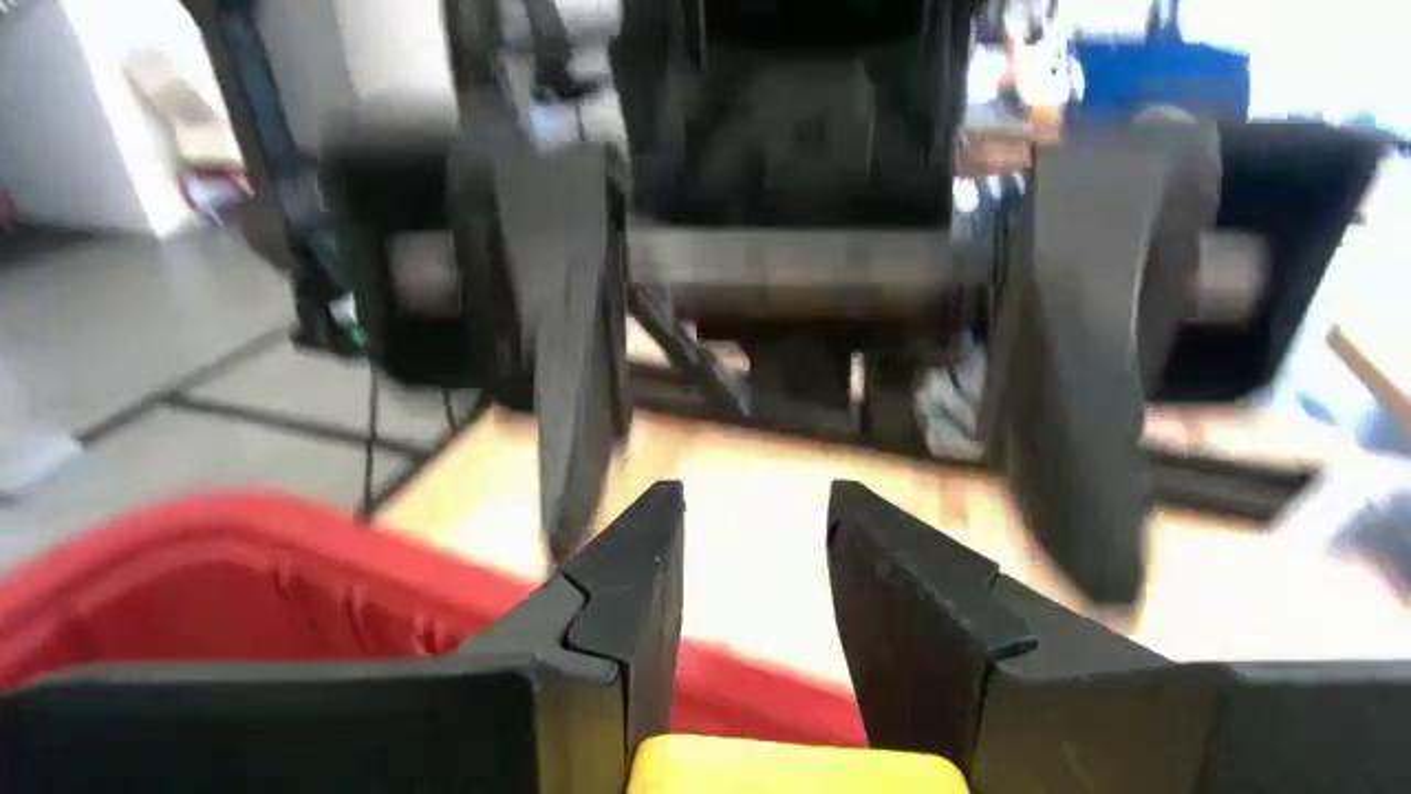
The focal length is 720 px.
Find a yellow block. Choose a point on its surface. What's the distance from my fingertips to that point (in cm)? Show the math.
Where the fingertips would meet: at (770, 513), depth ≈ 10.9 cm
Yellow block: at (688, 764), depth ≈ 6.0 cm
Forward = object depth − fingertip depth = 6.0 − 10.9 = -4.9 cm
Right of the fingertips ≈ -1.1 cm
Down from the fingertips ≈ 1.3 cm
Total distance = √(forward² + right² + down²) = √((-4.9)² + (-1.1)² + 1.3²) = 5.2 cm
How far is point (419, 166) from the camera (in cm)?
14.6
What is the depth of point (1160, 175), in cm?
11.6
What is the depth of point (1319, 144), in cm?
12.3
